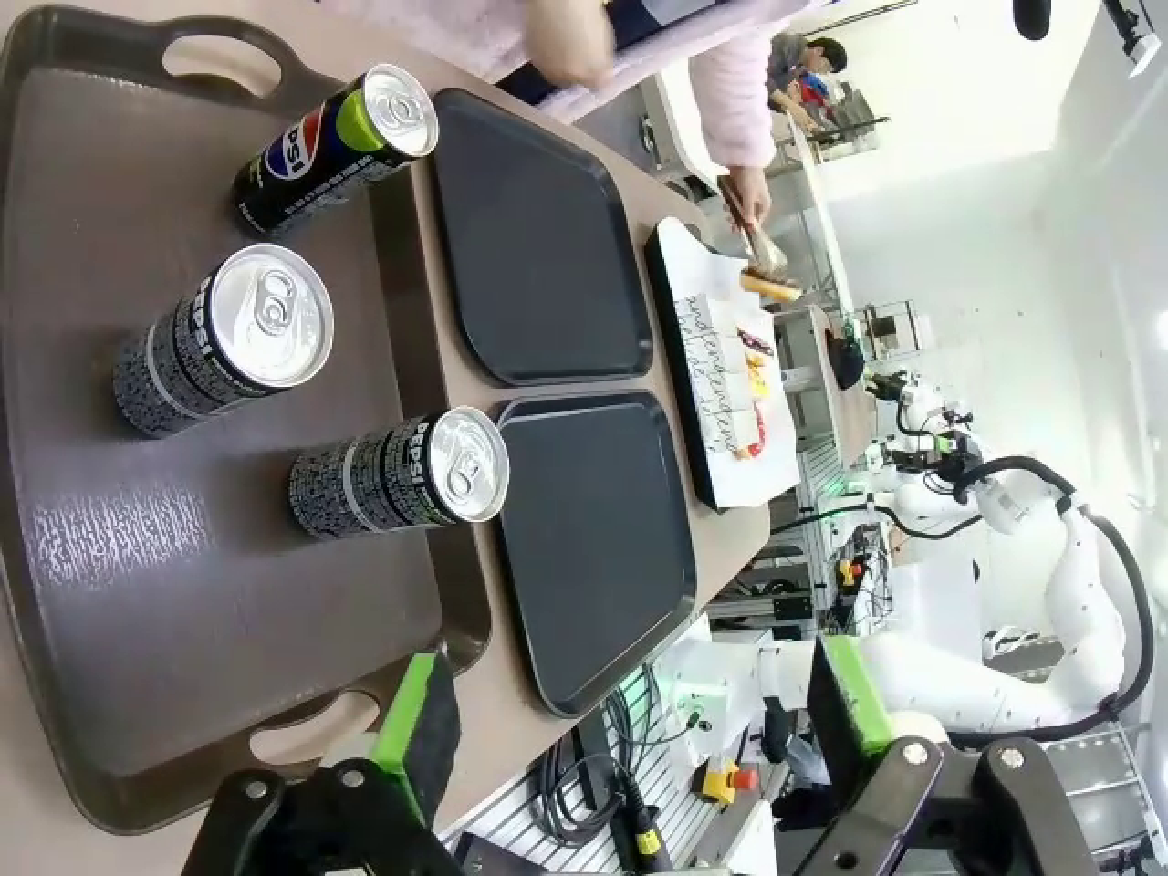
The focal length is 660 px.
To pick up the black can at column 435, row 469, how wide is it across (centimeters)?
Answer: 4.3 cm
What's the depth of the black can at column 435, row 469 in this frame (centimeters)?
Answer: 26.6 cm
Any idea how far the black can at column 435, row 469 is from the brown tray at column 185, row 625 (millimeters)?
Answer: 148 mm
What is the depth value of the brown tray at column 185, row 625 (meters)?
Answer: 0.266 m
